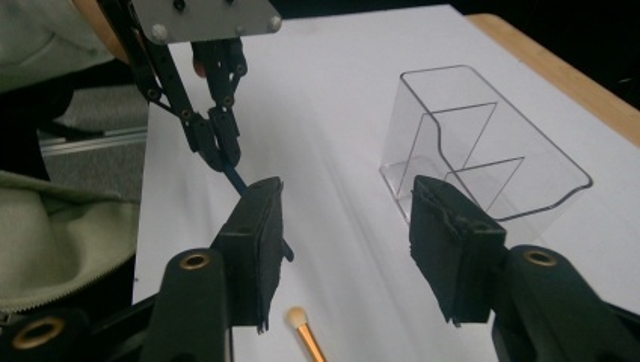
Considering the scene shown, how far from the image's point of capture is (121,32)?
170 millimetres

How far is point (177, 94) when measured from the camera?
0.20 meters

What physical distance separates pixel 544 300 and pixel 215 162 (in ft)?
0.68

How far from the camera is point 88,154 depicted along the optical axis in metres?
1.31

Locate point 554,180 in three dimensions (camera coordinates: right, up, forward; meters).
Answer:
(0.143, 0.000, 0.198)

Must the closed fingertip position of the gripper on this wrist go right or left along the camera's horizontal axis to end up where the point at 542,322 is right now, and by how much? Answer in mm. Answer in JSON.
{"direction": "right", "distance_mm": 26}

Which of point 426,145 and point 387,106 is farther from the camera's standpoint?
point 387,106

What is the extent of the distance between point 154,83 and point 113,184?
4.013 feet

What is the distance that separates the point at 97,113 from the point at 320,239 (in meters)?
1.60

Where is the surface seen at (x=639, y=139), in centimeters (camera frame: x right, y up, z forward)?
(37.9, 4.9, 38.7)

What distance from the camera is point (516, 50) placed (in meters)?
0.53

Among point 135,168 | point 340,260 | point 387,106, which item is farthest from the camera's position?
point 135,168

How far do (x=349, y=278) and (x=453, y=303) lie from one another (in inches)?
7.02

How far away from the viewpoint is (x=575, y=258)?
261 mm

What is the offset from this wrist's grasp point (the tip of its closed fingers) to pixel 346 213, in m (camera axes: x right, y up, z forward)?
(0.014, -0.022, 0.172)

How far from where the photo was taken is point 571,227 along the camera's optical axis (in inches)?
11.07

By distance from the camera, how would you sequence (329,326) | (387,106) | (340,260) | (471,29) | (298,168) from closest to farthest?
(329,326)
(340,260)
(298,168)
(387,106)
(471,29)

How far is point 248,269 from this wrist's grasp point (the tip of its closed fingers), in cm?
5.0

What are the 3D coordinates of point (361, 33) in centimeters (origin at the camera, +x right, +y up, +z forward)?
(6.5, 22.8, 50.7)

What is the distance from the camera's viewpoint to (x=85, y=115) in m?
1.46

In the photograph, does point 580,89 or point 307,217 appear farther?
point 580,89

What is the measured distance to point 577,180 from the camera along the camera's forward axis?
184 mm

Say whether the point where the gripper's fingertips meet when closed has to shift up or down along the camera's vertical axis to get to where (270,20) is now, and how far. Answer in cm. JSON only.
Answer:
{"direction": "up", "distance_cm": 8.1}

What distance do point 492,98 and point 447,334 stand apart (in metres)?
0.17

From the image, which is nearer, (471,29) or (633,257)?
(633,257)

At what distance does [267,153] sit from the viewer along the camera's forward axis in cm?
33.0

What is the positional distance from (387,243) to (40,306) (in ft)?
0.84
